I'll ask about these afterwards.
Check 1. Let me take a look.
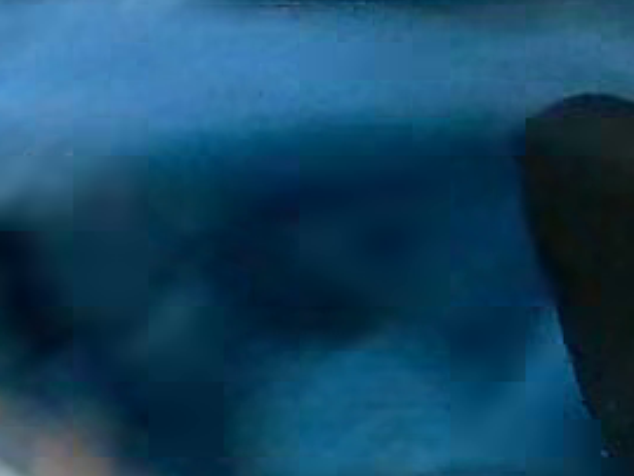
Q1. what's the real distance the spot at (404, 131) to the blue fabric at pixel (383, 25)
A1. 1.4 centimetres.

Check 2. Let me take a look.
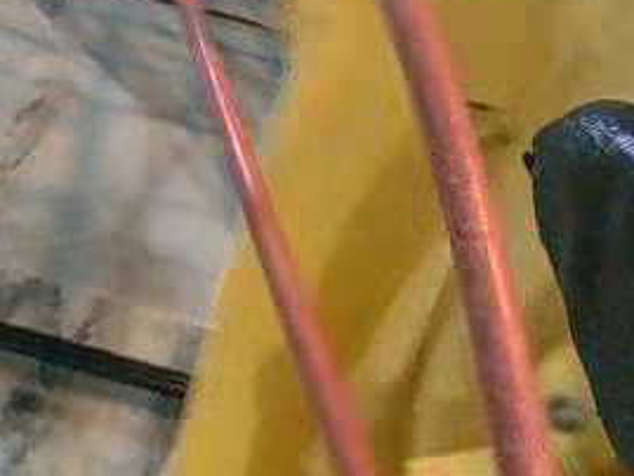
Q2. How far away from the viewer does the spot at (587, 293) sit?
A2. 10.1 centimetres.

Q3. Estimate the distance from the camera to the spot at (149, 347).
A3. 95.2 centimetres.

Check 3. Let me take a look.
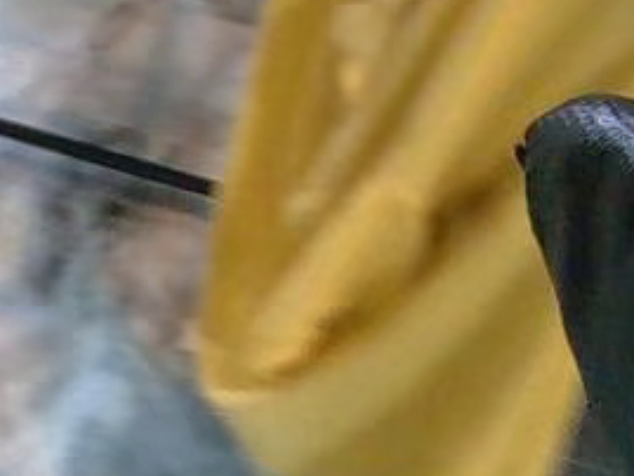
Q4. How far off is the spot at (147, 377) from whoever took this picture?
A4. 93.2 centimetres.

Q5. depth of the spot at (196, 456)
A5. 90.2 centimetres.

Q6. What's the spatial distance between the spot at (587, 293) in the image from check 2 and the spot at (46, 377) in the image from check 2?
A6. 84.6 centimetres.

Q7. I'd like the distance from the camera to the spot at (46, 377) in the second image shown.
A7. 89.0 centimetres.

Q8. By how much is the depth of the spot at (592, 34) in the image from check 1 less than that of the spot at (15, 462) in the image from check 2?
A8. 73.4 centimetres.

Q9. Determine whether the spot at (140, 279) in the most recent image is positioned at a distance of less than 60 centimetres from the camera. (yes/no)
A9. No.

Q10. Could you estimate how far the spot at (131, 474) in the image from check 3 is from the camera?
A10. 86.9 centimetres.

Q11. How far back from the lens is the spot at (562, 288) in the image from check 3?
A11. 10.5 centimetres.

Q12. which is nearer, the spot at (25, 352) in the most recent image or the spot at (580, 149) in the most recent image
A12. The spot at (580, 149) in the most recent image.

